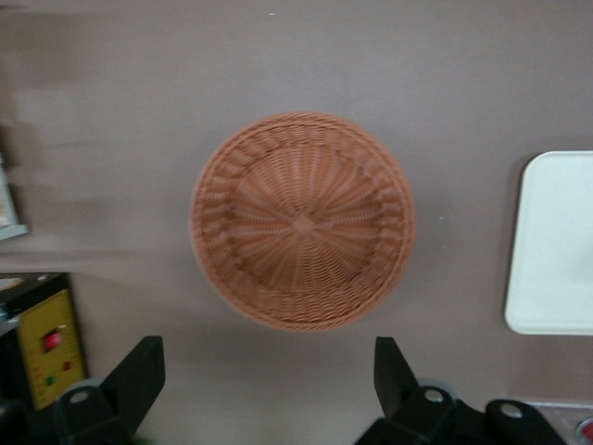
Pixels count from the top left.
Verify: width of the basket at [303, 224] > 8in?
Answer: yes
